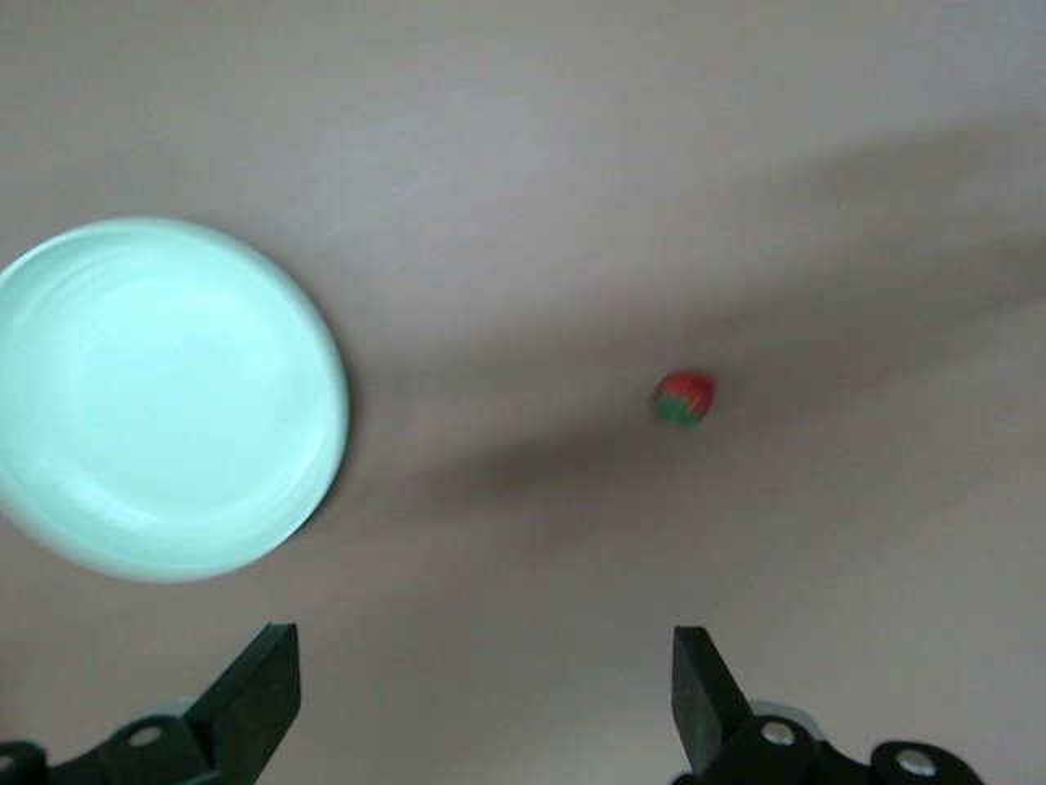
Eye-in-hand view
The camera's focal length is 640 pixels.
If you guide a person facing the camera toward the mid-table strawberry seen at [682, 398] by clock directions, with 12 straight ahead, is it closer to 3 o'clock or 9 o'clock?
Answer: 9 o'clock
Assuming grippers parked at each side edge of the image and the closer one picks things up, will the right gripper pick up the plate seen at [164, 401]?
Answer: No
